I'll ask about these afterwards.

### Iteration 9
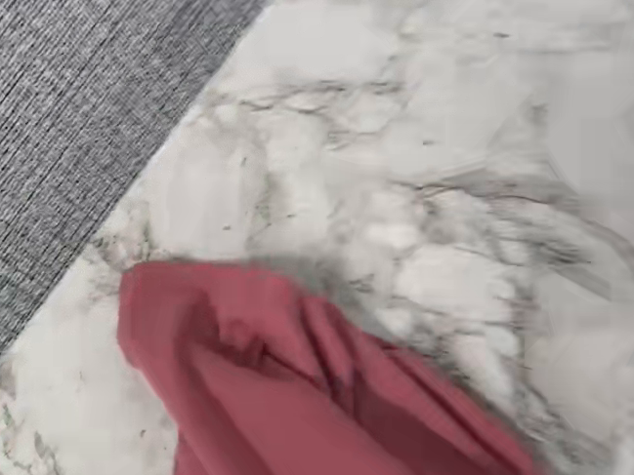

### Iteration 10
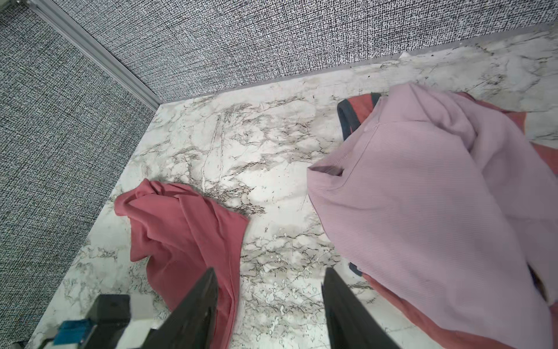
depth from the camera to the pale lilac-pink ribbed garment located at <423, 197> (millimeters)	200
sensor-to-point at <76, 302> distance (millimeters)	456
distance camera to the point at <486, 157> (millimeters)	186
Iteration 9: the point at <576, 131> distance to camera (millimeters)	352
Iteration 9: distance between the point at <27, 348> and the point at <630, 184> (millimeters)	398
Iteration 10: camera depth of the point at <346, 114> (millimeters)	351
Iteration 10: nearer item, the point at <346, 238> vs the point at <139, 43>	point at <346, 238>
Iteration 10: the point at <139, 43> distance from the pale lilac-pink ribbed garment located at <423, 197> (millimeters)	752
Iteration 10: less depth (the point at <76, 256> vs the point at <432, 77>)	point at <432, 77>
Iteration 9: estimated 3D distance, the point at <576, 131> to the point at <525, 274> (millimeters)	76
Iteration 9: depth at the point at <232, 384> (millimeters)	321
